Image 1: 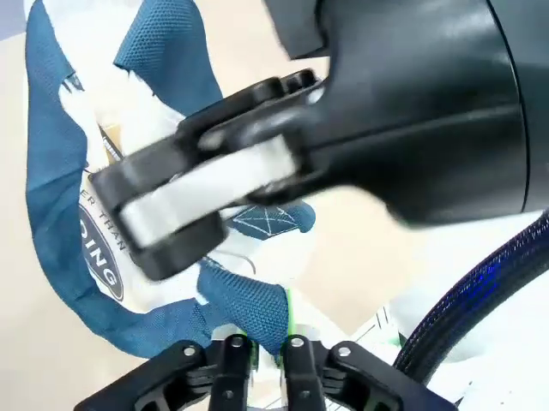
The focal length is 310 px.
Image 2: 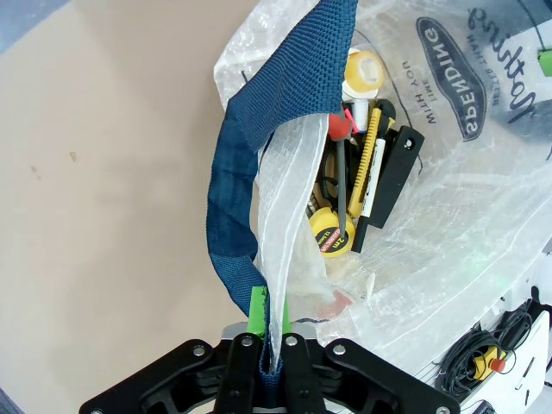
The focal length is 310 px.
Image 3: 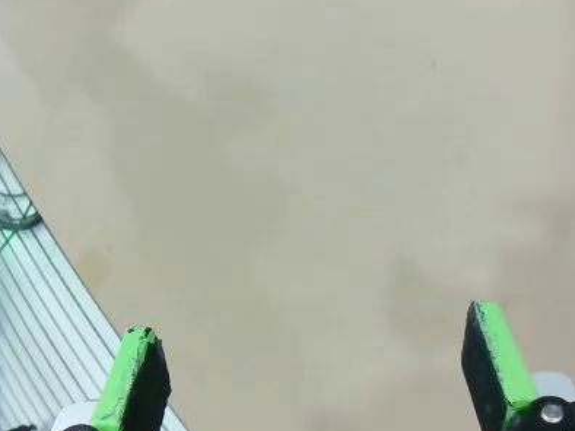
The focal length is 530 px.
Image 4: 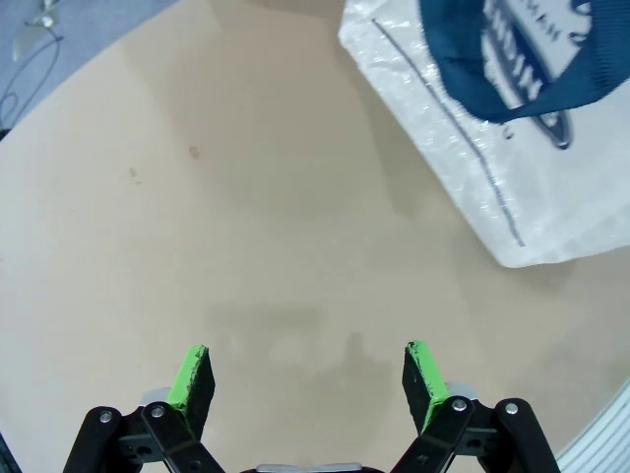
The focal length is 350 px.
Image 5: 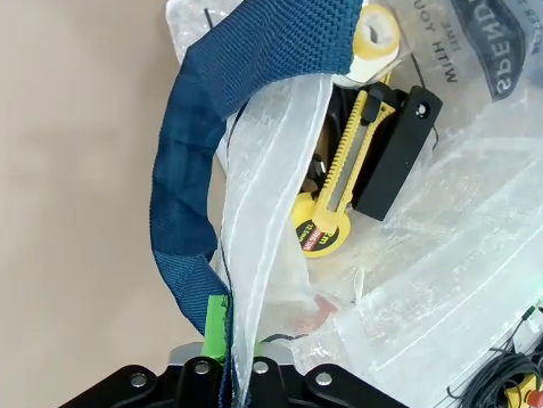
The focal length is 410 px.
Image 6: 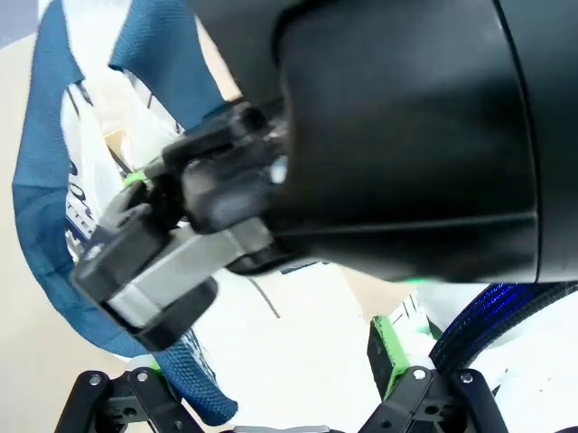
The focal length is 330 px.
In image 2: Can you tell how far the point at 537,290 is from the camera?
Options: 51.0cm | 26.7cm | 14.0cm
51.0cm
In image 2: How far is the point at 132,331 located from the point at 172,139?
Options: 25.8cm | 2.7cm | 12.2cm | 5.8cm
25.8cm
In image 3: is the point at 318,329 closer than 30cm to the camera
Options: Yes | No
No
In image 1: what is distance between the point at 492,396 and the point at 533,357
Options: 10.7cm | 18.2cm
10.7cm
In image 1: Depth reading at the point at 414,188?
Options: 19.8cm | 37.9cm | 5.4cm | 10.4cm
5.4cm
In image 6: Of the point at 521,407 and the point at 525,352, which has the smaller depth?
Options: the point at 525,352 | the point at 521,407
the point at 521,407
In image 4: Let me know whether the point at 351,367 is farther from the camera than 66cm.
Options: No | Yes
No
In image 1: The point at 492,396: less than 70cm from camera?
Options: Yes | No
Yes
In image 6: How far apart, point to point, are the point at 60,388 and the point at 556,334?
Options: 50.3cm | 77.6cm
77.6cm
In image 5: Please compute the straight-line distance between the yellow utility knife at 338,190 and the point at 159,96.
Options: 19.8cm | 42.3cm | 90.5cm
19.8cm
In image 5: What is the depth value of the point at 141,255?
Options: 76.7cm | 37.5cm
37.5cm
